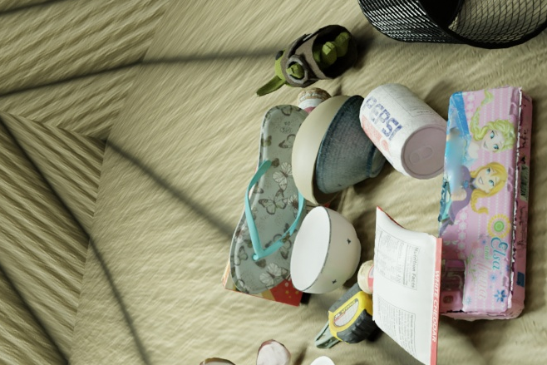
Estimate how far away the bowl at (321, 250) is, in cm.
100.1
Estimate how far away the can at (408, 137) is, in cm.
89.6
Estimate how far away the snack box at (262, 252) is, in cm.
110.7
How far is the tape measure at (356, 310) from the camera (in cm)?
91.3
